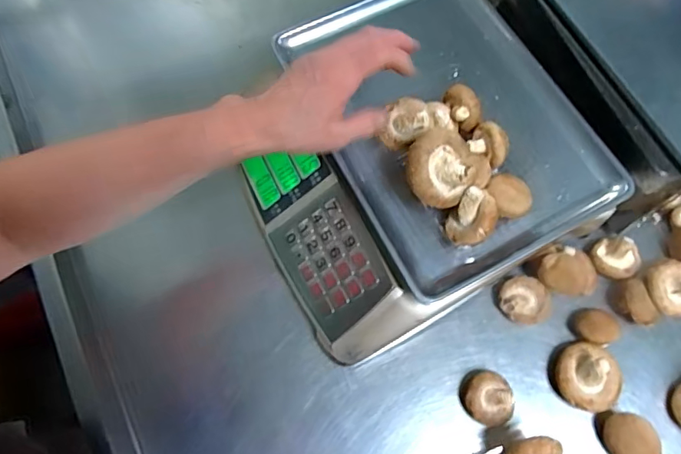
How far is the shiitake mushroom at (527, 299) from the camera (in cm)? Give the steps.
Opposite edges: (497, 299), (550, 299)
Real size ≈ 5.7 cm
Apparent size = 550 - 497 = 53 px
Focal length ≈ 490 px
Depth = focal length · real size / apparent size = 490 · 5.7 / 53 = 52.7 cm
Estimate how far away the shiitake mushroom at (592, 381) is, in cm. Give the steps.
Opposite edges: (587, 342), (588, 412)
Real size ≈ 6.8 cm
Apparent size = √((588 - 587)² + (412 - 342)²) = 70 px
Depth = focal length · real size / apparent size = 490 · 6.8 / 70 = 47.6 cm
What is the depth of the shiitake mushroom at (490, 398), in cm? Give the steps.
Opposite edges: (487, 369), (487, 427)
Real size ≈ 5.7 cm
Apparent size = 427 - 369 = 58 px
Depth = focal length · real size / apparent size = 490 · 5.7 / 58 = 48.2 cm
